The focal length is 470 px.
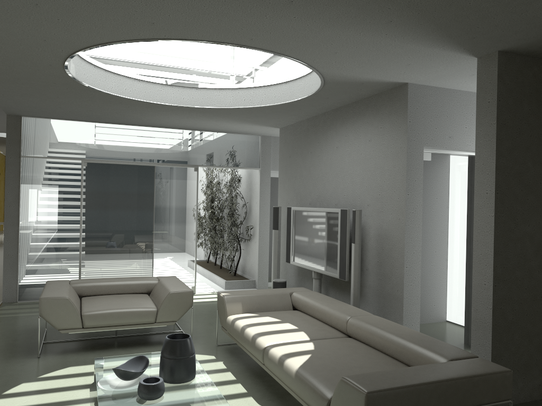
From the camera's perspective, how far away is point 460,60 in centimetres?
379

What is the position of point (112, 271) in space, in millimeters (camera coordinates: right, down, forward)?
(-2447, 1066, 7247)

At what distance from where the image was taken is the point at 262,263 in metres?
8.22

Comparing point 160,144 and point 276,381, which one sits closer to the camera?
point 276,381

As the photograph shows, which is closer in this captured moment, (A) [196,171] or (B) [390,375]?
(B) [390,375]

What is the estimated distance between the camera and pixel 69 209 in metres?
7.05

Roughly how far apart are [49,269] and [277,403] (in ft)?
15.7

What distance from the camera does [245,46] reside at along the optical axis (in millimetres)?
3548

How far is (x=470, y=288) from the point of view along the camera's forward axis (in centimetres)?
503

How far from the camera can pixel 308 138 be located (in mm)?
6470

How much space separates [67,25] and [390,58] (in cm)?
243

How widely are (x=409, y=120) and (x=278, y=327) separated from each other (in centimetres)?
230

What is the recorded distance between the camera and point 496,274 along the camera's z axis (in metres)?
3.55

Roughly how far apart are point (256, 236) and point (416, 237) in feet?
13.4

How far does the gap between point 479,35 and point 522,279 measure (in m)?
1.87

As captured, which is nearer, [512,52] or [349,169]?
[512,52]

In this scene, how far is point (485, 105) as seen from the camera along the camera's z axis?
3.63 metres

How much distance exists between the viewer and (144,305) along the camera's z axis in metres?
4.89

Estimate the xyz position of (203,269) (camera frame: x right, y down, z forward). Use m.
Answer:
(-1.37, 1.36, 9.51)

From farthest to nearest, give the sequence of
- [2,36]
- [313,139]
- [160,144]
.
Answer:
[160,144] → [313,139] → [2,36]

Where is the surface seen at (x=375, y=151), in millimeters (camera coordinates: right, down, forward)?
(1109, -548, 4982)

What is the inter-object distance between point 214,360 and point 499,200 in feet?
9.48

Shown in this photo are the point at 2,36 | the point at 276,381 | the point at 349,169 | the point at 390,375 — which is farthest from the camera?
the point at 349,169
